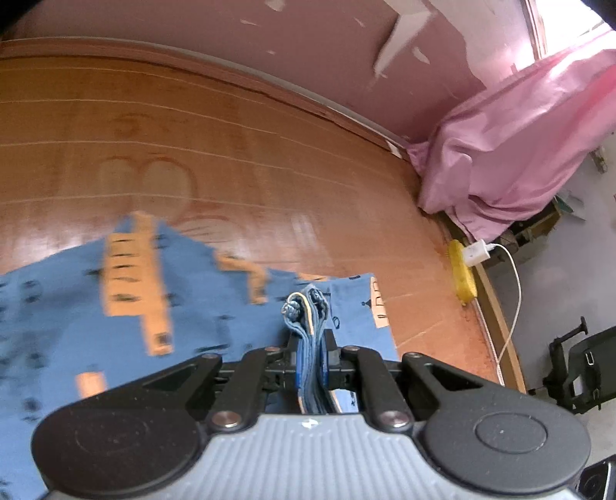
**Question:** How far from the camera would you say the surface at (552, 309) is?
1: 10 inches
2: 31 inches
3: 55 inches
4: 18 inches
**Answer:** 3: 55 inches

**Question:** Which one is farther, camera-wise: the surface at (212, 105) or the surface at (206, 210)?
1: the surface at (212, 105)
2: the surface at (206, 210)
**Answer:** 1: the surface at (212, 105)

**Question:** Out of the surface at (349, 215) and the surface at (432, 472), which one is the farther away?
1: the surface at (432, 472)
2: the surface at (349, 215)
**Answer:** 2: the surface at (349, 215)

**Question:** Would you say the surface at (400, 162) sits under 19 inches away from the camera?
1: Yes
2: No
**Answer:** 2: No

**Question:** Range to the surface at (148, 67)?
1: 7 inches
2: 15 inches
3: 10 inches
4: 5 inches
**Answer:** 3: 10 inches

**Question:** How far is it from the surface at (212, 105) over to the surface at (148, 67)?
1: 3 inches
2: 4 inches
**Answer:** 2: 4 inches

